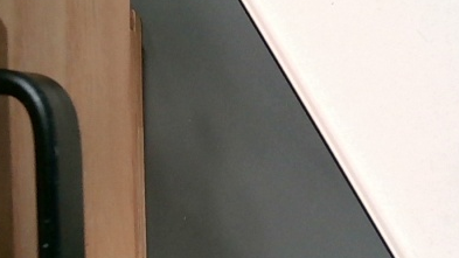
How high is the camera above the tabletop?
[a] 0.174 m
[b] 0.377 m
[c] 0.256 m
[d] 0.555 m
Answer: b
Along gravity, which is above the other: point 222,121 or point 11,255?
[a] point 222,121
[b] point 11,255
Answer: b
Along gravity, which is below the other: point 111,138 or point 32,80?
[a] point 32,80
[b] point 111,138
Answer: b
